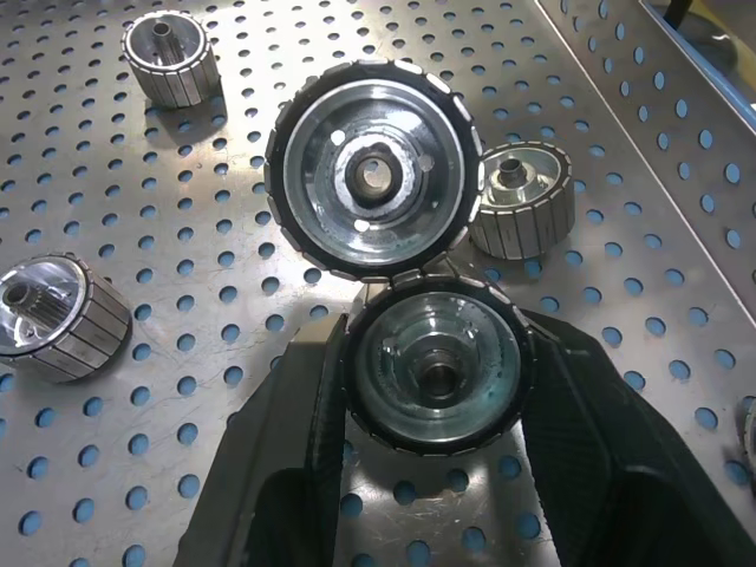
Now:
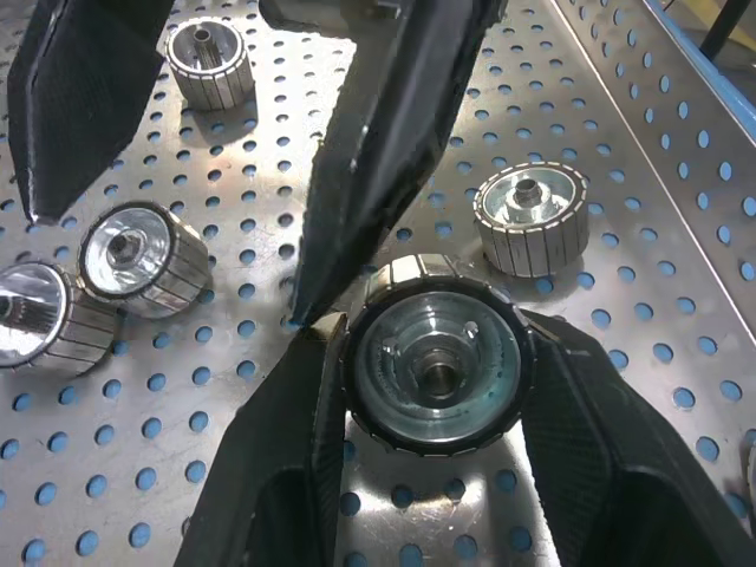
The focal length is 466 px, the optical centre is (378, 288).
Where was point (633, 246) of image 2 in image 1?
[618, 221]
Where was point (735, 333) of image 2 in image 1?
[725, 302]
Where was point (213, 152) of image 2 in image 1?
[181, 153]
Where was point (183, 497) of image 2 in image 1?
[178, 513]
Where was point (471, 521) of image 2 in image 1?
[477, 512]
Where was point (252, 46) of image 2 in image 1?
[214, 39]
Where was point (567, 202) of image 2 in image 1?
[553, 180]
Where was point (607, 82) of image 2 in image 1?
[581, 57]
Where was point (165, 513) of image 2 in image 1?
[160, 531]
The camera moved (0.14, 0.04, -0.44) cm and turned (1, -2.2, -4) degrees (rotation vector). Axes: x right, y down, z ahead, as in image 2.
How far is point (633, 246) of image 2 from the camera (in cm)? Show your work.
In image 1: (618, 221)
Lens distortion: small
With the camera's turn undone = (618, 221) rotated by (-1, 2.2, 4) degrees = (644, 246)
Shift in x = 644 - 633 = 11 px
Pixels from centre = 644 - 378 = 266 px
Depth = (focal length * move right - pixels from centre * move ahead) / shift = (466 * 0.14 - 266 * (-0.44)) / 11 = (65.24 - (-117.04)) / 11 = 182.28 / 11 = 16.6 cm
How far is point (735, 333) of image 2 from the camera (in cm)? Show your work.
In image 1: (725, 302)
Lens distortion: small
With the camera's turn undone = (725, 302) rotated by (-1, 2.2, 4) degrees = (752, 336)
Shift in x = 752 - 735 = 17 px
Pixels from centre = 752 - 378 = 374 px
Depth = (focal length * move right - pixels from centre * move ahead) / shift = (466 * 0.14 - 374 * (-0.44)) / 17 = (65.24 - (-164.56)) / 17 = 229.8 / 17 = 13.5 cm
